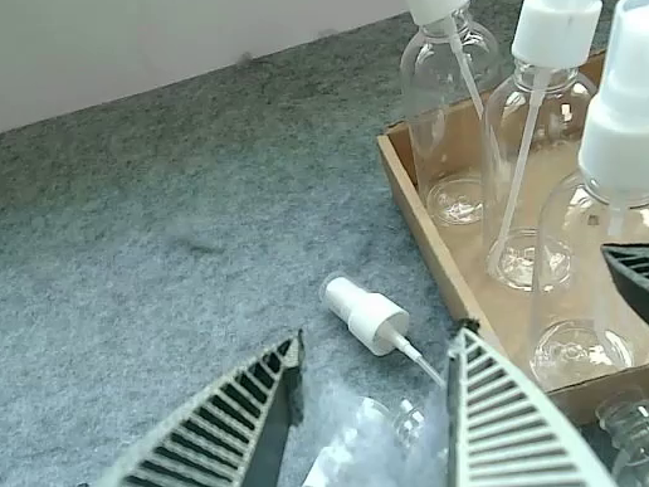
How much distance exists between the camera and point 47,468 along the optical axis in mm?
250

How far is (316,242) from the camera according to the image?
0.302m

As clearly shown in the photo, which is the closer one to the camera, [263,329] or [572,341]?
[572,341]

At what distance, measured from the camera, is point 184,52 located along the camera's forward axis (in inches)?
17.09

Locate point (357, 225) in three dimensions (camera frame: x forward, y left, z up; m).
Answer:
(0.302, -0.018, 0.009)

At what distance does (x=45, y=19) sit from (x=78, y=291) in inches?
8.40

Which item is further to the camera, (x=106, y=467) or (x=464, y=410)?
(x=106, y=467)

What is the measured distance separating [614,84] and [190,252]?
239mm

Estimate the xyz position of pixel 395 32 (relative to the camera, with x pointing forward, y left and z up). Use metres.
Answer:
(0.419, -0.051, 0.152)

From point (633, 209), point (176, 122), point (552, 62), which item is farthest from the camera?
point (176, 122)

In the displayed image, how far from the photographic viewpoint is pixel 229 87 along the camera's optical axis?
0.424 m

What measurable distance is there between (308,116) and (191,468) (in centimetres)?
31.2

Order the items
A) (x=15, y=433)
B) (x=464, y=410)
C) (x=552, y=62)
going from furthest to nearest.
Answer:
(x=15, y=433) > (x=552, y=62) > (x=464, y=410)

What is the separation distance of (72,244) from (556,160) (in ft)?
0.914

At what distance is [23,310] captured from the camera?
321 millimetres

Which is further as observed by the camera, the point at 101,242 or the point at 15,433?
the point at 101,242

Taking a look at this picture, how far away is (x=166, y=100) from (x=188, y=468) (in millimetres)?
386

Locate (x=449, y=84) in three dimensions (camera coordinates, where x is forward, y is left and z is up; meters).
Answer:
(0.233, -0.050, 0.064)

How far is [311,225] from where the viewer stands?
0.310 metres

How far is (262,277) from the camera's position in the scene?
11.58 inches

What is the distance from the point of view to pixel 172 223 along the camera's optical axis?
0.339 meters

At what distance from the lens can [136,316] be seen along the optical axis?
0.975 feet

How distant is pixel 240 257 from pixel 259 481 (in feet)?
0.703
